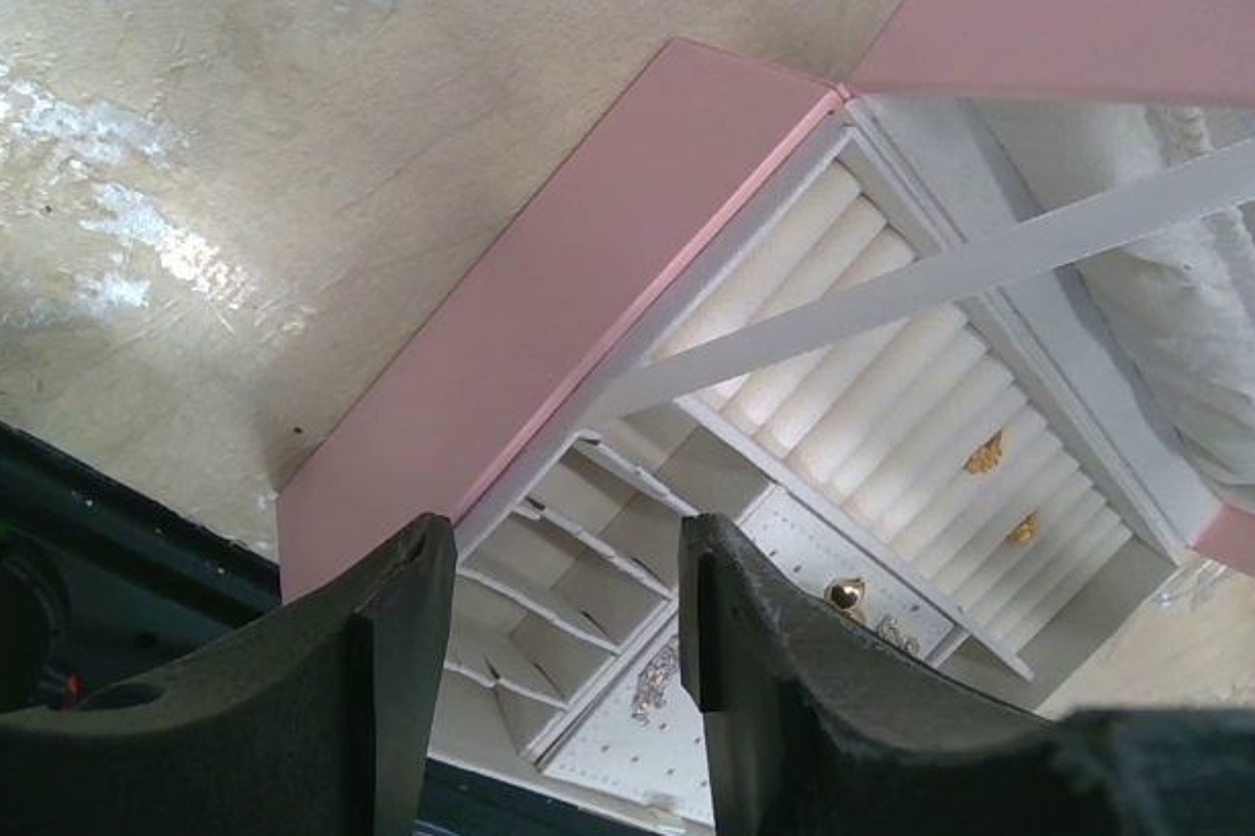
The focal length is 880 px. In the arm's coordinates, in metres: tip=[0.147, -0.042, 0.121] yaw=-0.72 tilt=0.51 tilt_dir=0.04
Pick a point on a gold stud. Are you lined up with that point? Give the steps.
Gold stud: at (988, 454)
Spot straight below the gripper: (503, 404)
Offset right in the picture ≈ 0.140 m
Offset up in the picture ≈ -0.042 m
Picture right, in the arm's axes = (cos(yaw), sin(yaw)) = (cos(-0.72), sin(-0.72)) = (0.752, -0.659)
Picture up, in the arm's axes = (-sin(yaw), cos(yaw)) = (0.659, 0.752)
Move = offset right × picture right + offset up × picture up = 0.140 × (0.752, -0.659) + (-0.042) × (0.659, 0.752) = (0.078, -0.124) m
Target = tip + move = (0.147, -0.042) + (0.078, -0.124) = (0.225, -0.166) m
Length of the move = √(0.078² + (-0.124)²) = 0.146 m
Lined up (within 0.02 m)? 0.146 ≥ 0.02, so no
